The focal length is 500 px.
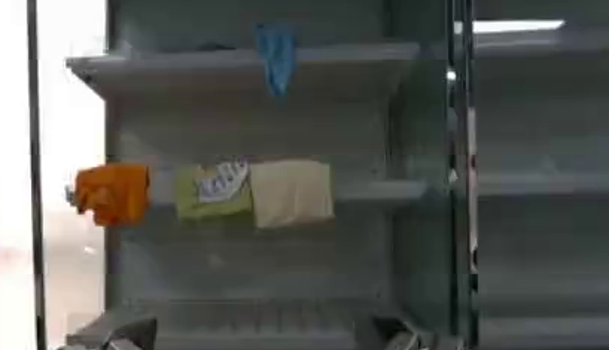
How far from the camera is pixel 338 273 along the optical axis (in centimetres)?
157.4

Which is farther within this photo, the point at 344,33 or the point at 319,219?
the point at 344,33

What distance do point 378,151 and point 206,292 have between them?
0.72 meters

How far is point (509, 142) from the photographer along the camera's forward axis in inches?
64.74

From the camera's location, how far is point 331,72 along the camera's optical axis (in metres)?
1.35

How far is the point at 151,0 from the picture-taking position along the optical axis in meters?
1.66

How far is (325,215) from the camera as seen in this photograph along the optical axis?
1.21 meters

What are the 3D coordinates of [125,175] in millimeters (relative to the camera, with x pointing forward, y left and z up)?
(1194, 447, 1)

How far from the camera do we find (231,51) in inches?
50.02

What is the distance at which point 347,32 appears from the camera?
1681mm

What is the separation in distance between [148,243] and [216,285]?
0.863 feet

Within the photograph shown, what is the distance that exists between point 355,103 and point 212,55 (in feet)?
1.80

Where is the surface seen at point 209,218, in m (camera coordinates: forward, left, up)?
(1.189, 0.235, -0.106)

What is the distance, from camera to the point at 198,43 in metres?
1.66

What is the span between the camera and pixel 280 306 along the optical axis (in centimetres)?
146.8

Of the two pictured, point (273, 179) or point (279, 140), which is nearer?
point (273, 179)

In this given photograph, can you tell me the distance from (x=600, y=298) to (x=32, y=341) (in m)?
1.99

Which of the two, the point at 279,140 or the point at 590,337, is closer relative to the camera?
the point at 590,337

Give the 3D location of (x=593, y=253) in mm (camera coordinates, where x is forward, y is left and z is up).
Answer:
(1618, -889, -249)

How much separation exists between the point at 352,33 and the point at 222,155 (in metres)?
0.58

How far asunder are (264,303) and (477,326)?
2.085 ft
